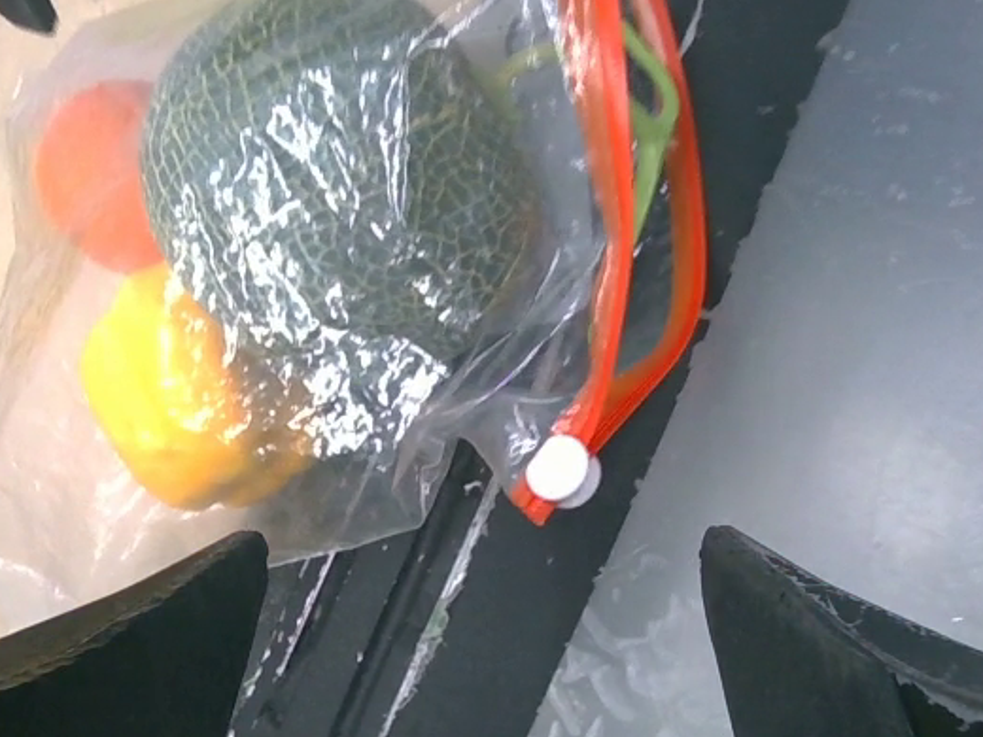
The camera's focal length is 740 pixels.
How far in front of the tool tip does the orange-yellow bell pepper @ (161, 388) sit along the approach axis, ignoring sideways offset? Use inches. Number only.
3.5
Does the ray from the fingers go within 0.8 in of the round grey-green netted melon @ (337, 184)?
No
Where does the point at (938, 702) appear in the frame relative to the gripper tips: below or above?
Below
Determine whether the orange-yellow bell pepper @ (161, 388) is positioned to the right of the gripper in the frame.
No
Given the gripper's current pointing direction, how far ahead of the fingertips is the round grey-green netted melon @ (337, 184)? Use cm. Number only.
8.3
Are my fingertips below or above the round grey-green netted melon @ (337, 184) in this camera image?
Below
